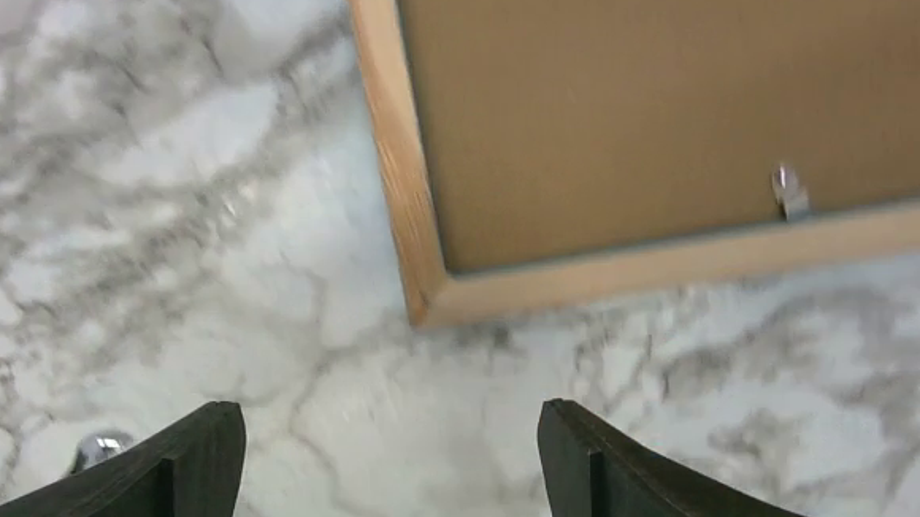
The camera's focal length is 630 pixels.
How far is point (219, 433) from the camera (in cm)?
13.1
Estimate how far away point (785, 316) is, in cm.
22.1
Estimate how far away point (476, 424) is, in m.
0.244
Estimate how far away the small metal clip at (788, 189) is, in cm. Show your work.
True span ≈ 1.8 cm
Opposite edges: (777, 167), (802, 217)
Apparent span = sqrt((802 - 777)^2 + (217 - 167)^2) = 56 px
Distance = focal length * true span / apparent span = 630 * 1.8 / 56 = 20.2 cm
